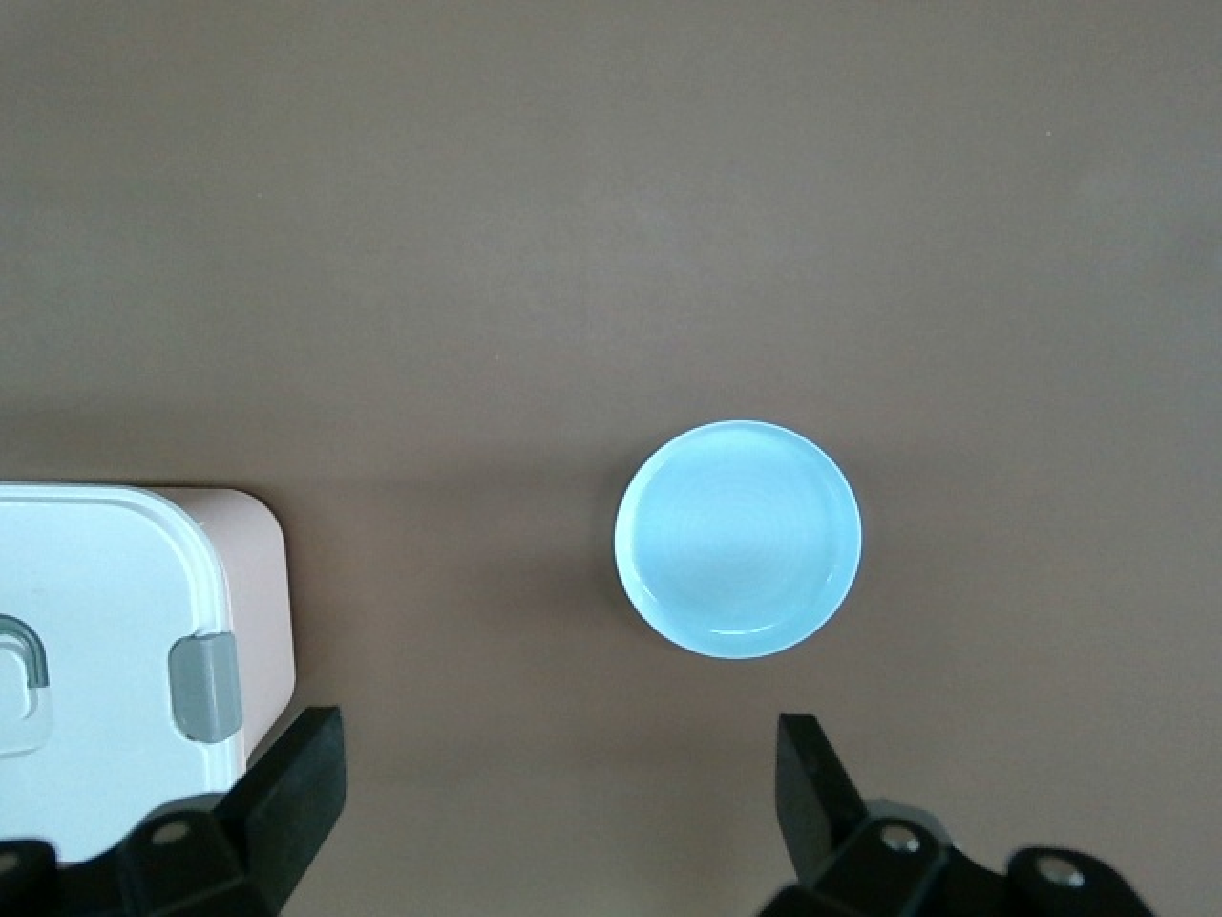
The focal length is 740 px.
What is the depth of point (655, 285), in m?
0.54
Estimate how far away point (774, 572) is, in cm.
57.6
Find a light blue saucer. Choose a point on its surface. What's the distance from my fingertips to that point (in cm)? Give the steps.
Where the fingertips would meet: pixel (567, 730), depth ≈ 16.4 cm
Light blue saucer: pixel (739, 520), depth ≈ 56.9 cm
Forward = object depth - fingertip depth = 56.9 - 16.4 = 40.5 cm
Right of the fingertips ≈ 10.6 cm
Down from the fingertips ≈ -1.4 cm
Total distance = sqrt(forward^2 + right^2 + down^2) = sqrt(40.5^2 + 10.6^2 + (-1.4)^2) = 41.9 cm
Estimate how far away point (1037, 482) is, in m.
0.56
